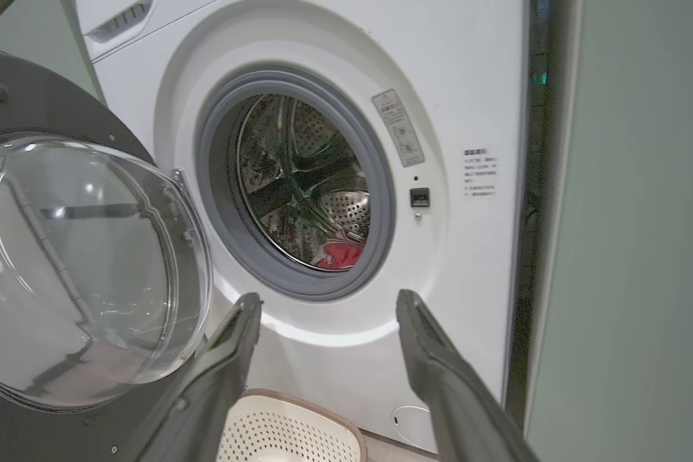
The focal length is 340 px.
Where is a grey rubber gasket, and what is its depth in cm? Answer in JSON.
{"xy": [300, 282], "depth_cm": 56.6}
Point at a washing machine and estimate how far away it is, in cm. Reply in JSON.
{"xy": [331, 110], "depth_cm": 37.9}
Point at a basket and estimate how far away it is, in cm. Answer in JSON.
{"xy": [291, 452], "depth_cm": 62.0}
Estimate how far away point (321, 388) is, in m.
0.627
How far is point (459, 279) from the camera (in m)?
0.389
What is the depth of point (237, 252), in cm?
58.4
